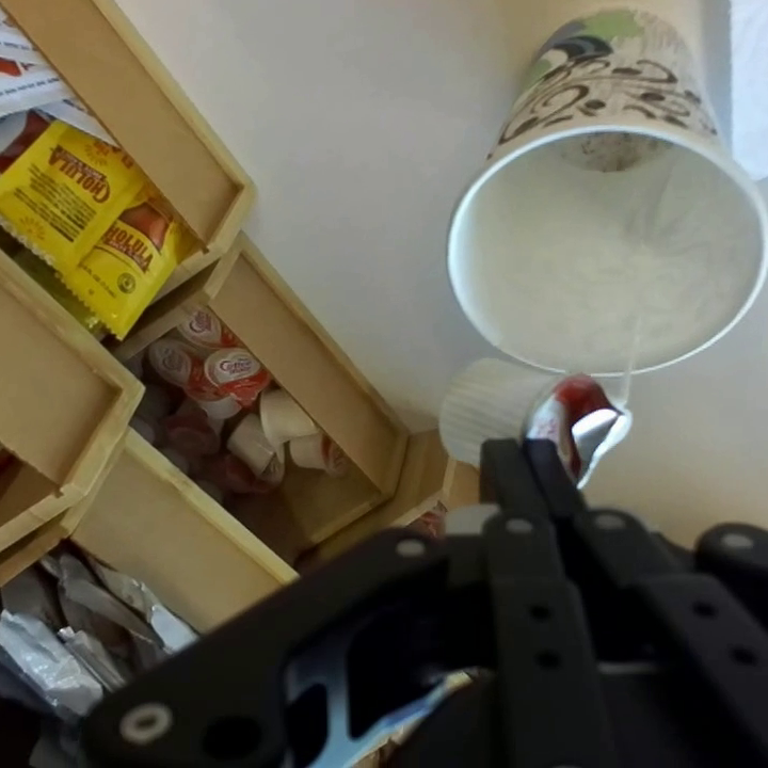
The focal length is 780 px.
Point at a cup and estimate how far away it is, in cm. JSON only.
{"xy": [602, 257], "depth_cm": 28.4}
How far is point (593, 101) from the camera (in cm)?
21.1
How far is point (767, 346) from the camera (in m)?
0.38
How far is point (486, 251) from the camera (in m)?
0.25
